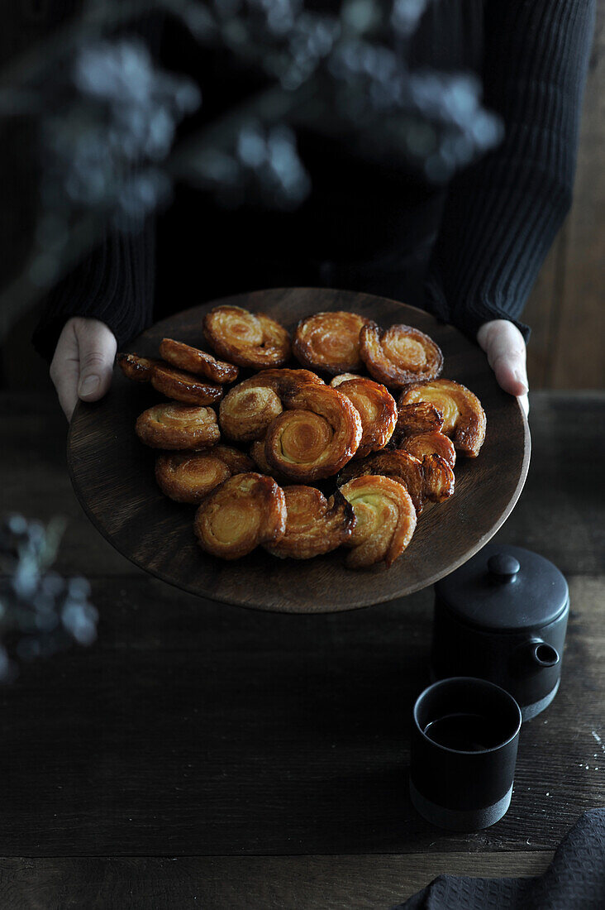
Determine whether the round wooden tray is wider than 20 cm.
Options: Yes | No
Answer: Yes
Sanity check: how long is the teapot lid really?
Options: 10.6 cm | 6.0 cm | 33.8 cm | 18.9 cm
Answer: 10.6 cm
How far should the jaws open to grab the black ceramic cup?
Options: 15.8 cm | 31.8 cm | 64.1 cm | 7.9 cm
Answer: 7.9 cm
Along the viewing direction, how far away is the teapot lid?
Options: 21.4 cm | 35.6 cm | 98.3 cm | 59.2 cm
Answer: 98.3 cm
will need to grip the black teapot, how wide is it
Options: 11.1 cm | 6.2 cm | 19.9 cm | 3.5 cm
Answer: 11.1 cm
